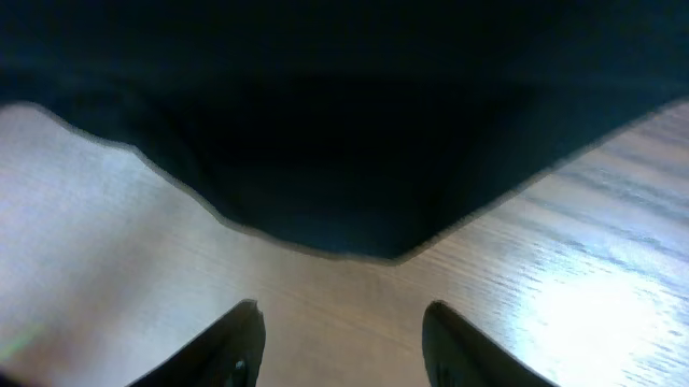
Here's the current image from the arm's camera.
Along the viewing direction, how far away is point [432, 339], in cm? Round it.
9 cm
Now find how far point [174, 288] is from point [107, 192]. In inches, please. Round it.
2 in
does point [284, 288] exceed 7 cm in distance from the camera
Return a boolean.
true
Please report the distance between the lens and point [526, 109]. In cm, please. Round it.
10 cm
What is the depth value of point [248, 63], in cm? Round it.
12 cm
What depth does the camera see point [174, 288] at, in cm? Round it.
18 cm
